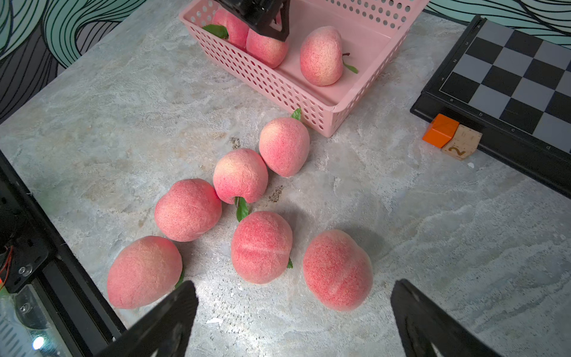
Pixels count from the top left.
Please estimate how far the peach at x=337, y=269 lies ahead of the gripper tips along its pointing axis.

Approximately 3.1 inches

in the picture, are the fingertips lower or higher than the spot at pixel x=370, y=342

Higher

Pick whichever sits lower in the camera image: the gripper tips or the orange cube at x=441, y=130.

The gripper tips

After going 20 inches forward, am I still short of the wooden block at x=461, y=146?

No

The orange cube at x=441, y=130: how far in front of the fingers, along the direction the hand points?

Approximately 8.5 inches

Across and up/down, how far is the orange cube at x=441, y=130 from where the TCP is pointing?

Right: 8.3 inches, up: 0.7 inches

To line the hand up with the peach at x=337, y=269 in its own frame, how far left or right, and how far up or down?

Right: 1.9 inches, down: 3.1 inches

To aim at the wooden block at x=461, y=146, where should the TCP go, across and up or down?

Right: 9.1 inches, up: 0.0 inches

